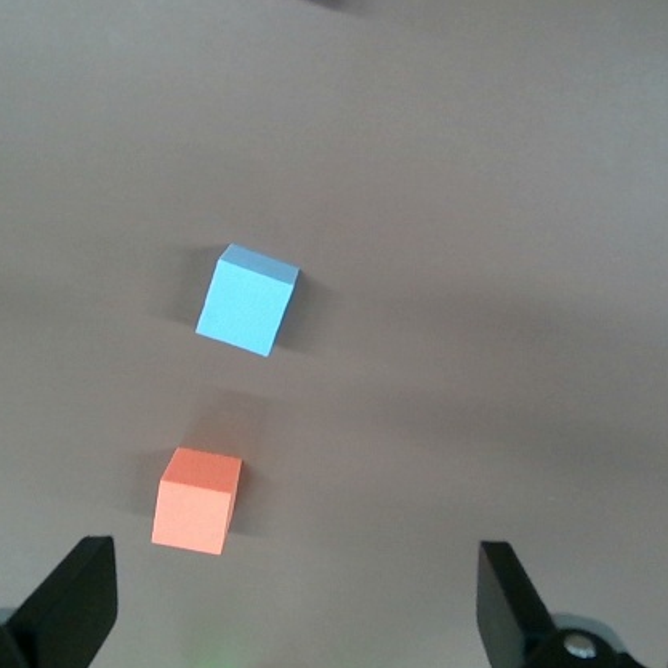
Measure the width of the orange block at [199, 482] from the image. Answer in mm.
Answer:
Best guess: 63 millimeters.
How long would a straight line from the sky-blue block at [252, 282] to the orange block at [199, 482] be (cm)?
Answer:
Approximately 18.6 centimeters.
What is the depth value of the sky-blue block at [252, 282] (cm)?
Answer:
I'd say 45.8 centimeters.
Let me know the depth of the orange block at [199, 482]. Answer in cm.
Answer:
It's about 52.5 centimeters away.
